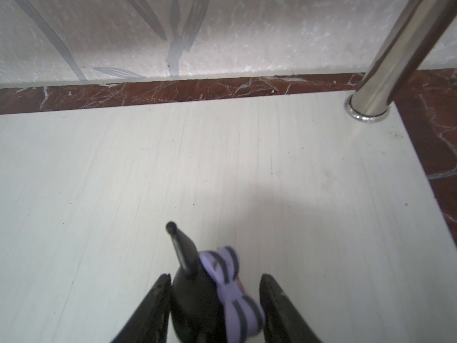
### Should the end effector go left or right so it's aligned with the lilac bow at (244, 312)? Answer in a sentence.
It's right for the lilac bow at (244, 312).

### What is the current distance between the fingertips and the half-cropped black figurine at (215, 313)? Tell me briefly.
Around 2.7 cm, I'd say.

